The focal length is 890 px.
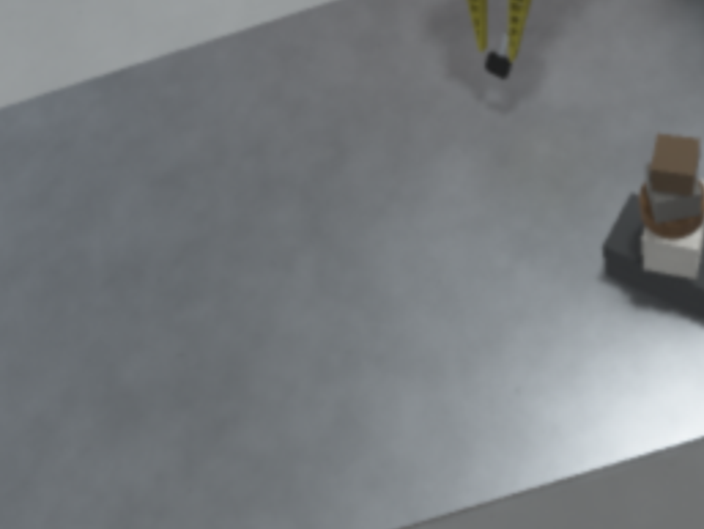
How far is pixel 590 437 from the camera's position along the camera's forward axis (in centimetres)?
75.7

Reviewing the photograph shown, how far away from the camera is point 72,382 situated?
3.077ft

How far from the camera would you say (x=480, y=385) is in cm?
80.5

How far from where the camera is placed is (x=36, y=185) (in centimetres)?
106.5

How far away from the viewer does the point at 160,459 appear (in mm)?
874

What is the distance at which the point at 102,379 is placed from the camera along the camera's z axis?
0.93 m

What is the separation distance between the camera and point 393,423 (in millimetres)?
817

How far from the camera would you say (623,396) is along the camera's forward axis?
0.76 m
